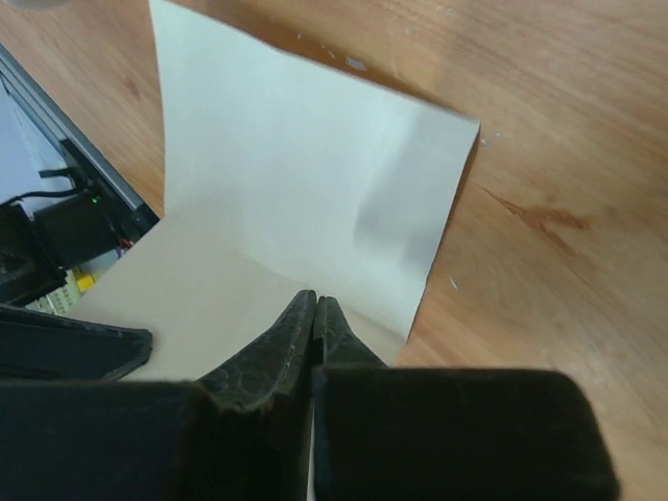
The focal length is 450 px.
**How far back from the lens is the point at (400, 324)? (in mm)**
Its depth is about 186 mm.

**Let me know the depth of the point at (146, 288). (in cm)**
Maybe 21.7 cm.

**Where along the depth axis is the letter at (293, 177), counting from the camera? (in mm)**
About 188 mm.

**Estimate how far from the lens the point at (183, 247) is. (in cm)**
Depth: 23.7 cm.

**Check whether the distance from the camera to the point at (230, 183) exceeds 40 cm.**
Nope

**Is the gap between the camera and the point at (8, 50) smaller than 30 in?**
Yep

